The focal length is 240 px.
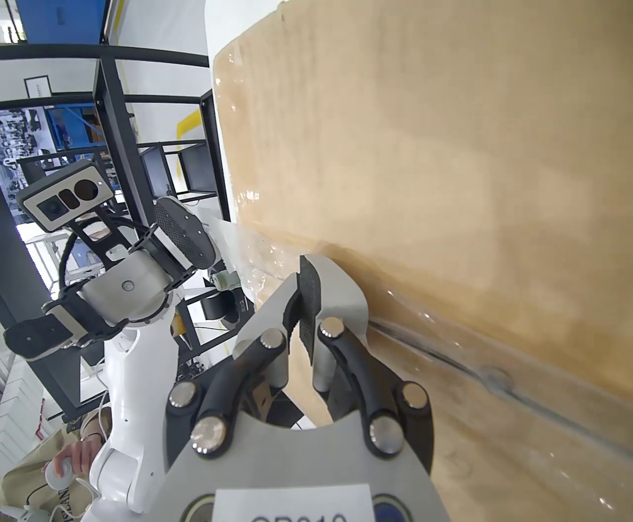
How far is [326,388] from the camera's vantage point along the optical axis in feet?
0.290

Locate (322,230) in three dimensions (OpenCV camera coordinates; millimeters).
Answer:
(6, -16, 113)

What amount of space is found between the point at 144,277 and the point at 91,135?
3261 mm

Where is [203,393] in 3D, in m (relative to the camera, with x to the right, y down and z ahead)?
(-0.031, 0.037, 0.070)

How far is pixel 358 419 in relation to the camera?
0.199ft

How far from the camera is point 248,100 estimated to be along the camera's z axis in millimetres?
113

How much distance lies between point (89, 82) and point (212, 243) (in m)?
3.753

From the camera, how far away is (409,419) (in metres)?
0.062

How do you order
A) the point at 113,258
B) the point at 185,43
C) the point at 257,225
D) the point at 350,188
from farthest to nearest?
1. the point at 185,43
2. the point at 113,258
3. the point at 257,225
4. the point at 350,188

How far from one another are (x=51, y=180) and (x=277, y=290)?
0.704 ft

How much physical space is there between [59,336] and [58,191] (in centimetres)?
11.8

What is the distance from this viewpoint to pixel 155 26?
59.98 inches

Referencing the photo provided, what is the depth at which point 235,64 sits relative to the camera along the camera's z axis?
10.8 cm

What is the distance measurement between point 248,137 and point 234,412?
124 millimetres

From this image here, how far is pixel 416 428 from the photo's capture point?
0.061 m

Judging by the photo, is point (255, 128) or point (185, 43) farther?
point (185, 43)

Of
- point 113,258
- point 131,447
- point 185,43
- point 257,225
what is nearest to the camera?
point 257,225

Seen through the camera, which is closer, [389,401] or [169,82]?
[389,401]

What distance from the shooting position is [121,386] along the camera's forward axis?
30.3cm

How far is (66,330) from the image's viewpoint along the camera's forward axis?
0.147 metres

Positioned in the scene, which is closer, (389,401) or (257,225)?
(389,401)

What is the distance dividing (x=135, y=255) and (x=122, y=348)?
0.184 metres

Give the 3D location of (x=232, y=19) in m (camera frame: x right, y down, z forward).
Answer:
(-0.110, -0.355, 0.308)
